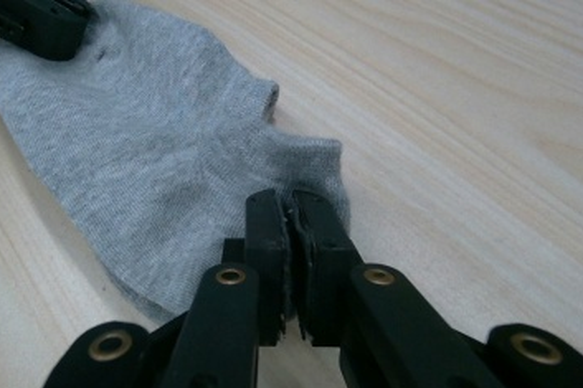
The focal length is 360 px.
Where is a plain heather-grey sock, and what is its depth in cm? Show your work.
Pixel: (151, 144)
Opposite edges: (55, 196), (261, 81)
Size in the image = √((261 - 55)² + (196 - 81)²) = 236 px
Real size ≈ 7.2 cm
Depth = focal length × real size / size in the image = 360 × 7.2 / 236 = 11.0 cm
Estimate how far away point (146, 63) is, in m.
0.137
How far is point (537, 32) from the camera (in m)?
0.152
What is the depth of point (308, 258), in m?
0.074
